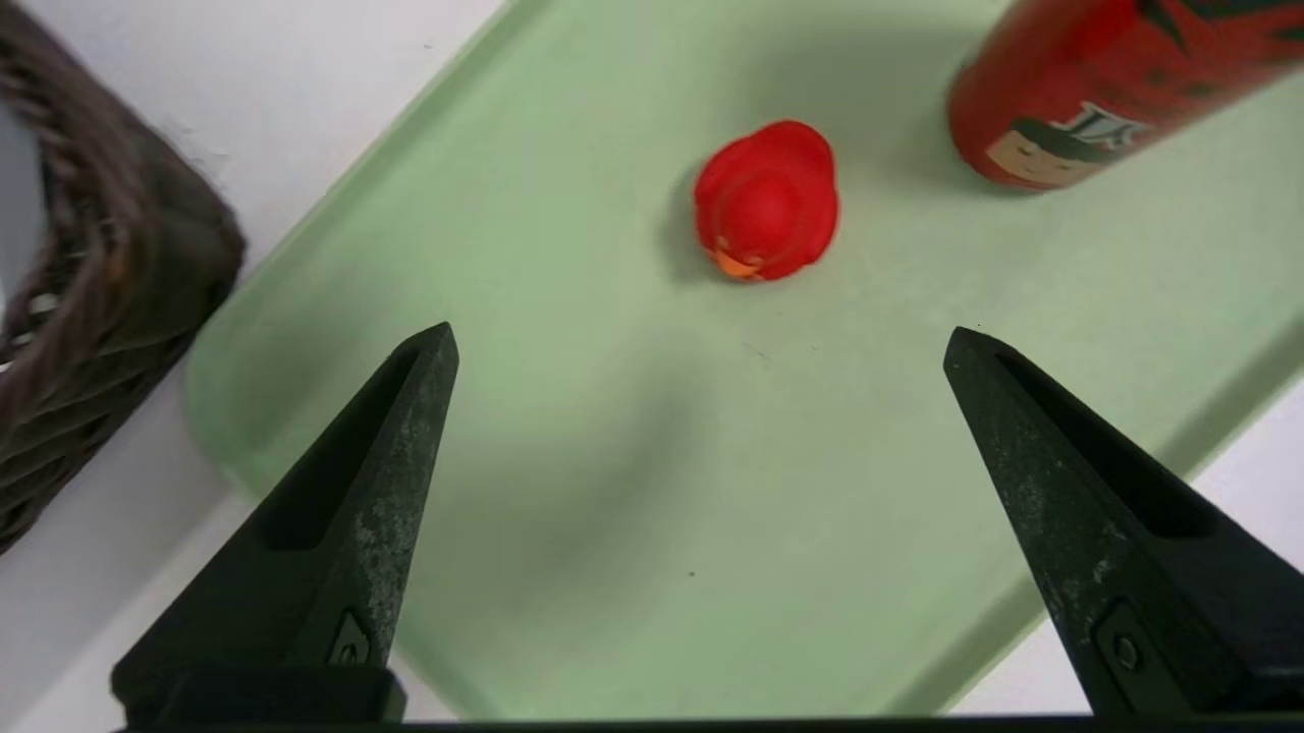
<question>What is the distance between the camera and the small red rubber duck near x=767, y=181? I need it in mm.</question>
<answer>187 millimetres.</answer>
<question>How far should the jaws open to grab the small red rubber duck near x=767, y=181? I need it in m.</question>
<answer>0.043 metres.</answer>
